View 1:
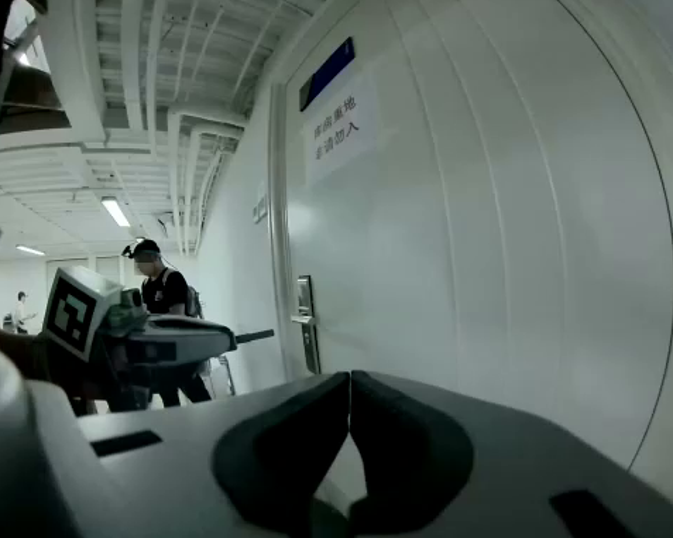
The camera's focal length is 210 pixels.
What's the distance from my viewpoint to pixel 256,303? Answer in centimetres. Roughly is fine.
111 cm
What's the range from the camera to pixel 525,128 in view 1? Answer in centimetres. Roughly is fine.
19 cm
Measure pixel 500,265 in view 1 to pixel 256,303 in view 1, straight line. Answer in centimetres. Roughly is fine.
110 cm
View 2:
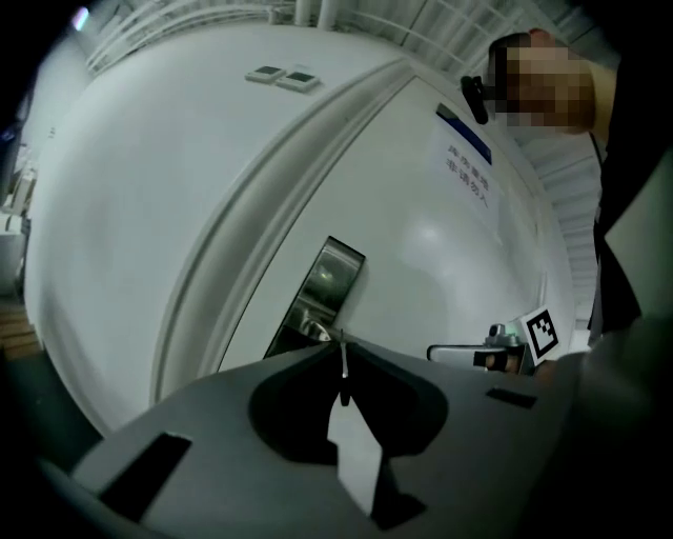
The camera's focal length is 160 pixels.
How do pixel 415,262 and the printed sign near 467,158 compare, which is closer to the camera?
pixel 415,262
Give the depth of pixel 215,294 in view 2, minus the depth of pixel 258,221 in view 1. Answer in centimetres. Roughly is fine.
-82 cm
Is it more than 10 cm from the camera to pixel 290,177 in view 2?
yes
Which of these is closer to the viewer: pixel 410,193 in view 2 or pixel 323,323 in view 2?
pixel 323,323 in view 2
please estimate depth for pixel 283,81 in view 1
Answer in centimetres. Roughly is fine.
79 cm
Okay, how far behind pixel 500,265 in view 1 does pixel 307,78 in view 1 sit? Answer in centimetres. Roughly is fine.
40 cm
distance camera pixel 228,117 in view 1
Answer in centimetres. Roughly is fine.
119 cm
